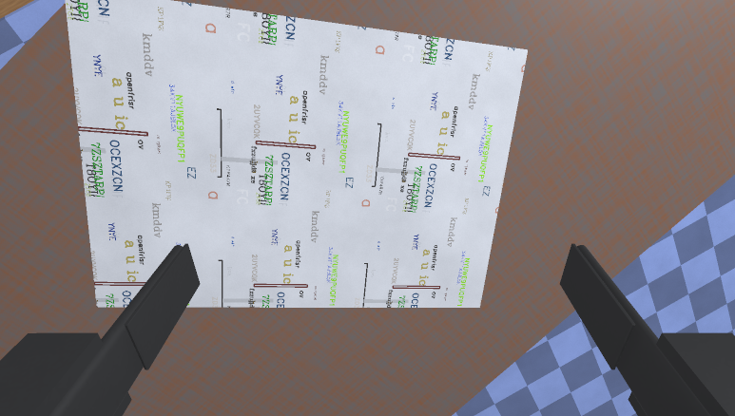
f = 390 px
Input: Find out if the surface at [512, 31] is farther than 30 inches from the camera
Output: no
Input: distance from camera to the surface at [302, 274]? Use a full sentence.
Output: The camera is separated from the surface at [302, 274] by 11.9 inches.
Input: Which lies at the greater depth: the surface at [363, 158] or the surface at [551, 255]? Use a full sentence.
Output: Comparing the surface at [551, 255] and the surface at [363, 158], the more distant object is the surface at [551, 255].
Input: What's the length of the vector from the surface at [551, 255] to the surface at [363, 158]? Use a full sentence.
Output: The segment joining the surface at [551, 255] and the surface at [363, 158] has a length of 7.3 inches.
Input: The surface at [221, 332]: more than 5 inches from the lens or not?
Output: yes
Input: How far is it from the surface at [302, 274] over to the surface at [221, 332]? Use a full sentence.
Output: The direct distance between the surface at [302, 274] and the surface at [221, 332] works out to 3.1 inches.
